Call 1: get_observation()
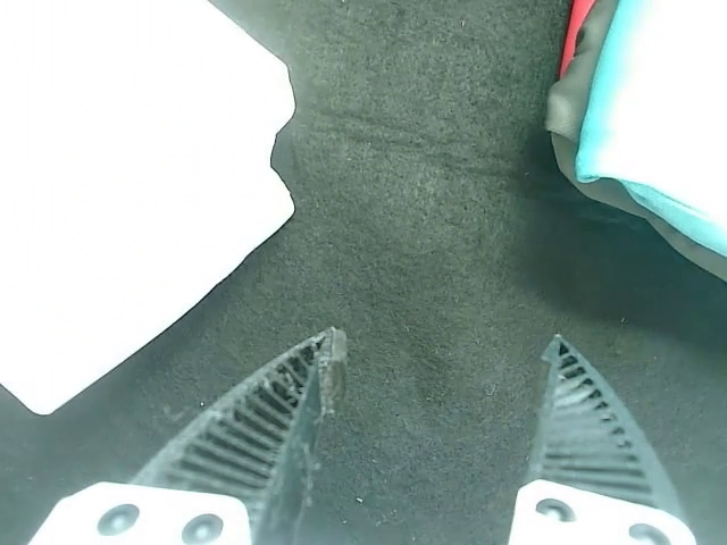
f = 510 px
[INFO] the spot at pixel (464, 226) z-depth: 226 mm
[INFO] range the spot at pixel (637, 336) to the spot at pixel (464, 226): 91 mm
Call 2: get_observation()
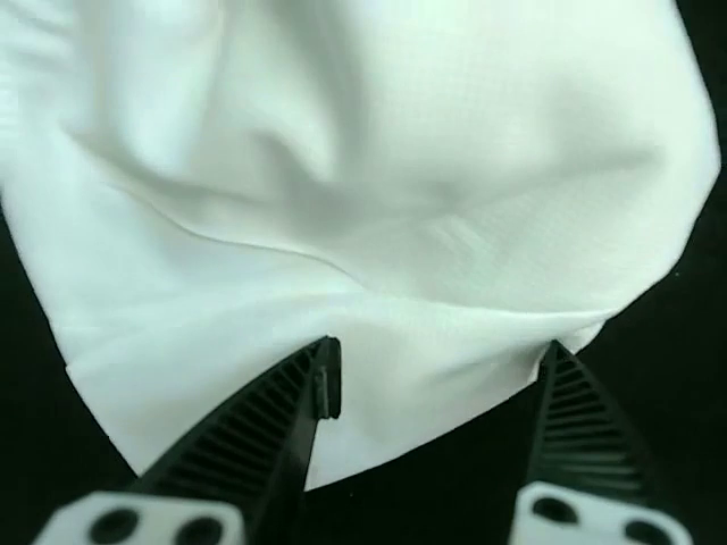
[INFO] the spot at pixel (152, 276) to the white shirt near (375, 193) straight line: 67 mm
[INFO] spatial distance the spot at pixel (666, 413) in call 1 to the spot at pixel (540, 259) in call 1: 87 mm
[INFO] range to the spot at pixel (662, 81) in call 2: 116 mm
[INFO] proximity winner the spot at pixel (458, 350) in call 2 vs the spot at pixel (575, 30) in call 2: The spot at pixel (575, 30) in call 2
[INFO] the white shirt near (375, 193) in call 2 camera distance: 126 mm
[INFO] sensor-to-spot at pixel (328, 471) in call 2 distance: 152 mm
